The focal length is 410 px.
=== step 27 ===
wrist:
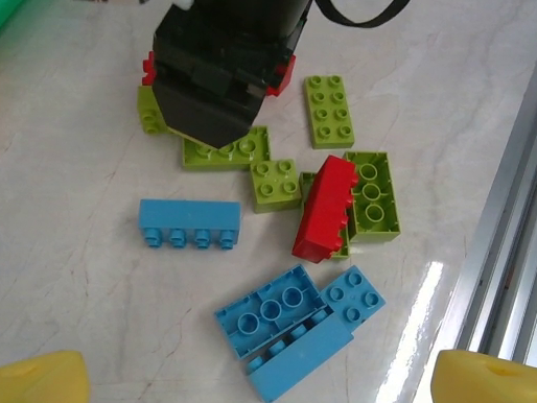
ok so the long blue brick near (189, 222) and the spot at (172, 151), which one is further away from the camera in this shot the spot at (172, 151)
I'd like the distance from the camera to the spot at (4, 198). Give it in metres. approx. 0.279 meters
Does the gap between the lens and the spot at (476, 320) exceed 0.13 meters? yes
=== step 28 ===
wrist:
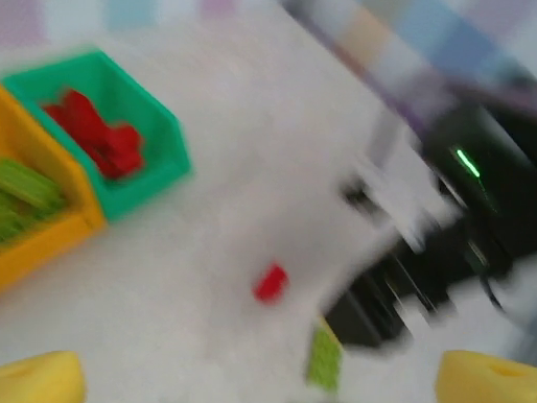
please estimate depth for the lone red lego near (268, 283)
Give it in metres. approx. 0.426 meters
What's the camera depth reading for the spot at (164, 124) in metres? approx. 0.461 meters
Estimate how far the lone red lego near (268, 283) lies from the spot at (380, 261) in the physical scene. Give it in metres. approx. 0.154 meters
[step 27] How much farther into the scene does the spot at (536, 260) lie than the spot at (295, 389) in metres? approx. 0.060 meters
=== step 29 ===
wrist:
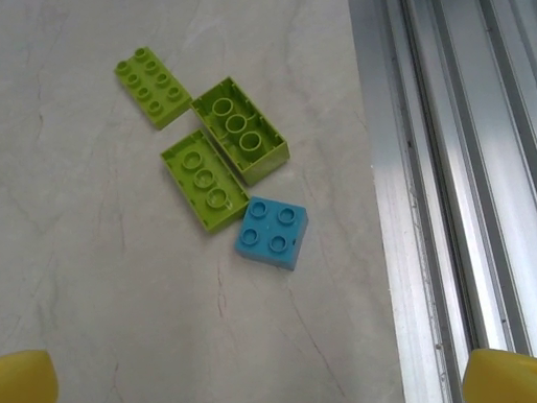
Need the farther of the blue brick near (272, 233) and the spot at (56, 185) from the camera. the spot at (56, 185)
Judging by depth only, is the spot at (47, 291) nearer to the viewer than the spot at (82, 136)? yes
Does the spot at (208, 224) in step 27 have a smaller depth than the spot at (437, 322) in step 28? yes
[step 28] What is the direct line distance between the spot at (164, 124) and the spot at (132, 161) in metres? approx. 0.055 meters
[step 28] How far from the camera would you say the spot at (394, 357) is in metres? approx. 0.458 meters
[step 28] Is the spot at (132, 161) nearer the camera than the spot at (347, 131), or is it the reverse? the spot at (132, 161)
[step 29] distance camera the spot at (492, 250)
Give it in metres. approx. 0.219 meters
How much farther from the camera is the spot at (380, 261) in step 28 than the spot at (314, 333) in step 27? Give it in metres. 0.065 meters
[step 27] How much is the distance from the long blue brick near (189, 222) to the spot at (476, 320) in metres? approx. 0.213 meters
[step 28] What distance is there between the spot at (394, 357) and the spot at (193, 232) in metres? approx. 0.268 meters
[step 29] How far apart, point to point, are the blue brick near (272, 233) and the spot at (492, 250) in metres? approx. 0.117 meters
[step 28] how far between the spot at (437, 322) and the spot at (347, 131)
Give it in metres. approx. 0.324 meters
